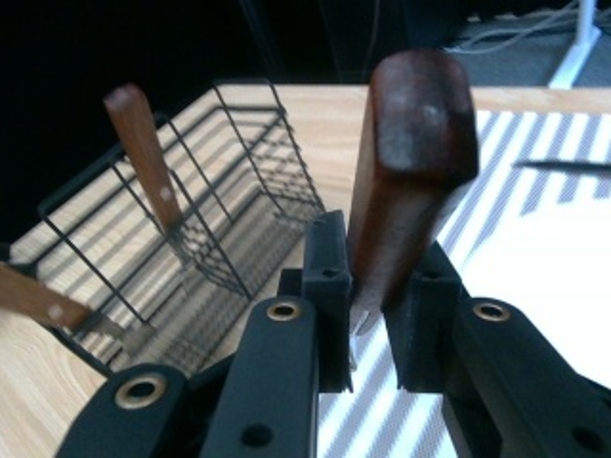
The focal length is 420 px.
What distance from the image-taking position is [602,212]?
0.281 metres

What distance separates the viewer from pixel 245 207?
17.69 inches

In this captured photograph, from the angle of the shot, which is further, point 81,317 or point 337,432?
point 337,432

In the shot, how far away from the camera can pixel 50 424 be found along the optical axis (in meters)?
0.333

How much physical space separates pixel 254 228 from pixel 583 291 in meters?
0.288

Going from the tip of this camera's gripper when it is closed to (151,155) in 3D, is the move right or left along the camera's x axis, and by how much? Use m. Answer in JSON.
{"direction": "left", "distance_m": 0.086}

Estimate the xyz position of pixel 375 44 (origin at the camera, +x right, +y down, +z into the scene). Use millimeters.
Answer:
(283, -747, 1665)

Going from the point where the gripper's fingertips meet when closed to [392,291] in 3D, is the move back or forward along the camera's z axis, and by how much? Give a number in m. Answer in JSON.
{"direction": "back", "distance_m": 0.027}

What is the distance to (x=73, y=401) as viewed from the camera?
0.343 meters

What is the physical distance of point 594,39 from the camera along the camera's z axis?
5.230 feet

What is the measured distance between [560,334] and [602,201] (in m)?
0.108

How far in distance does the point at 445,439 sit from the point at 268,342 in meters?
0.210

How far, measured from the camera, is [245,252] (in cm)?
40.4

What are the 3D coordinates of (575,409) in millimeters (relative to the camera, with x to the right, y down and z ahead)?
(33, 22, 49)

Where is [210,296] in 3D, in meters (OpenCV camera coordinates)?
(-0.084, 0.061, 0.376)

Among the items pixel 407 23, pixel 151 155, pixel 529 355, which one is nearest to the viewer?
pixel 529 355

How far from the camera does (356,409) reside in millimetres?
259

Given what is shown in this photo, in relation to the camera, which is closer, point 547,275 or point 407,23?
point 547,275

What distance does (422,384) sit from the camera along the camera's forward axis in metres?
0.084

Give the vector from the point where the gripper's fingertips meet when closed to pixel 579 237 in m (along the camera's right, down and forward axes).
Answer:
(0.178, 0.000, 0.169)

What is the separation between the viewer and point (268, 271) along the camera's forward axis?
37.4 cm

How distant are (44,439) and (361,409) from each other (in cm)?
25.0

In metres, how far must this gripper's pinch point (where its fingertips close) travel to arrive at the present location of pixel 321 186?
0.335

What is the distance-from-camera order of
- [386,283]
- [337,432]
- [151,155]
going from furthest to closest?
[337,432]
[151,155]
[386,283]

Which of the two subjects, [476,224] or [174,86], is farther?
[174,86]

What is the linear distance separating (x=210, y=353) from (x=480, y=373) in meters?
0.296

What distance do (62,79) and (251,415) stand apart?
1.036 meters
